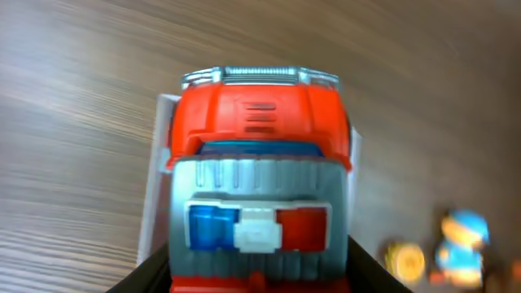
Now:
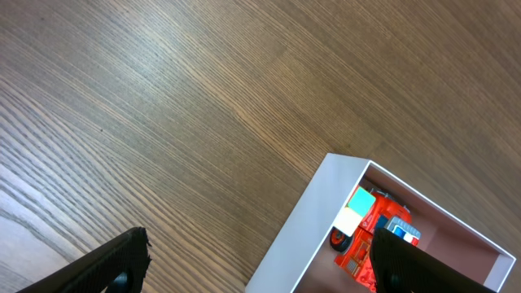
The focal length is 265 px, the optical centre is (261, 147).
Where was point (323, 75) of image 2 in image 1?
[118, 33]
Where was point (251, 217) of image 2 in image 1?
[106, 203]
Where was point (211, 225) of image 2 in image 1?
[64, 229]
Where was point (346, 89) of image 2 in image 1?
[151, 39]
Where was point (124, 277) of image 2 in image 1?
on the gripper
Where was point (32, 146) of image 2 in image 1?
out of view
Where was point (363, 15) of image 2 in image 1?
out of view
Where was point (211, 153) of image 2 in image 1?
[27, 158]
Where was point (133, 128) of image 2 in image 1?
out of view
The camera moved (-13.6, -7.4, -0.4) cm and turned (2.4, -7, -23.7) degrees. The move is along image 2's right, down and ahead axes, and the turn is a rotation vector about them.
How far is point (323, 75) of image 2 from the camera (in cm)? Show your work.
Match in image 1: (118, 33)
Lens distortion: small
Corrected for the turn = (118, 33) rotated by (-2.4, 7, 23.7) degrees = (210, 12)
Disparity in x = 210 - 323 = -113 px
Pixels from centre = 210 - 261 = -51 px
Depth = (focal length * move right - pixels from centre * move ahead) / disparity = (265 * (-13.6) - (-51) * (-0.4)) / (-113) = (-3604 - 20.4) / (-113) = -3624.4 / (-113) = 32.1 cm
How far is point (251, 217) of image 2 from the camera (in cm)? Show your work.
Match in image 1: (106, 203)
Lens distortion: small
Corrected for the turn = (106, 203) rotated by (-2.4, 7, 23.7) degrees = (135, 153)
Disparity in x = 135 - 251 = -116 px
Pixels from centre = 135 - 261 = -126 px
Depth = (focal length * move right - pixels from centre * move ahead) / disparity = (265 * (-13.6) - (-126) * (-0.4)) / (-116) = (-3604 - 50.4) / (-116) = -3654.4 / (-116) = 31.5 cm
